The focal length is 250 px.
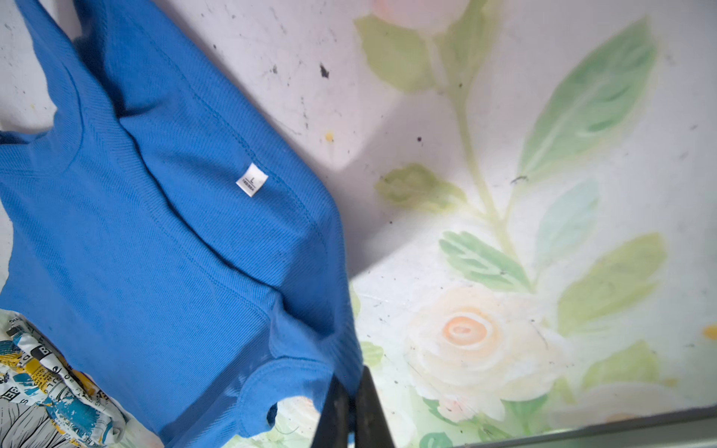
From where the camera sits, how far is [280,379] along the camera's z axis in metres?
0.199

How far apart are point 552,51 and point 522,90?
0.013 metres

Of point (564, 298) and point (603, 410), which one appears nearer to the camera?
point (564, 298)

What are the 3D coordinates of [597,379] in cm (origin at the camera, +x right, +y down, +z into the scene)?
(12.8, 7.0, 13.1)

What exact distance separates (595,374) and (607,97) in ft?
0.414

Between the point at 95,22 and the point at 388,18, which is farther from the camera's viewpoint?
the point at 95,22

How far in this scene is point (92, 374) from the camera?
0.387m

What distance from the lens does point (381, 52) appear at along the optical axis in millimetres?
105

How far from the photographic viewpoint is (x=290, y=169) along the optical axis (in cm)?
13.5

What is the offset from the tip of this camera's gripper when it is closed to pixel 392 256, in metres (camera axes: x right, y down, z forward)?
(0.023, -0.039, 0.047)

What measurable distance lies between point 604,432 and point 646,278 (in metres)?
0.099

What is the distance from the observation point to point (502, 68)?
95 mm

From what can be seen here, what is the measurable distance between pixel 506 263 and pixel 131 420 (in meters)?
0.635

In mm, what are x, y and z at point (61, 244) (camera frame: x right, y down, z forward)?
(-291, 7, 250)

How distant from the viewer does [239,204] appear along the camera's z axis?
152mm

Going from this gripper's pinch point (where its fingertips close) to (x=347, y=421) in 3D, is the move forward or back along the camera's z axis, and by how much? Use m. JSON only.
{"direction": "back", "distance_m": 0.027}

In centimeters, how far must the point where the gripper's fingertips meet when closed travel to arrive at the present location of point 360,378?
1.6

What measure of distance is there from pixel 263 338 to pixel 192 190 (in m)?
0.114

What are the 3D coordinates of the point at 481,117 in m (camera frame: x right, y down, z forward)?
(0.053, -0.045, 0.103)

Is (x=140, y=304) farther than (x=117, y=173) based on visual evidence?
Yes

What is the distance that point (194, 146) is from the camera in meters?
0.145

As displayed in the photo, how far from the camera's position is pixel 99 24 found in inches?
5.34

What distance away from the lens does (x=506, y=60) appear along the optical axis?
0.306ft

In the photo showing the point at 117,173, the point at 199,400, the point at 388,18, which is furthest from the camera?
the point at 199,400

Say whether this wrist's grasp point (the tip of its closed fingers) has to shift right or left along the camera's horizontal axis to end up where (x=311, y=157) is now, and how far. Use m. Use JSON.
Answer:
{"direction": "left", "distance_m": 0.021}

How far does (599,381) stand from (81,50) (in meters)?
0.334

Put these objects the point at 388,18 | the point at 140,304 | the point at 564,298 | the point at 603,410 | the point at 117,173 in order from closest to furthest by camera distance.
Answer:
the point at 388,18 → the point at 564,298 → the point at 603,410 → the point at 117,173 → the point at 140,304
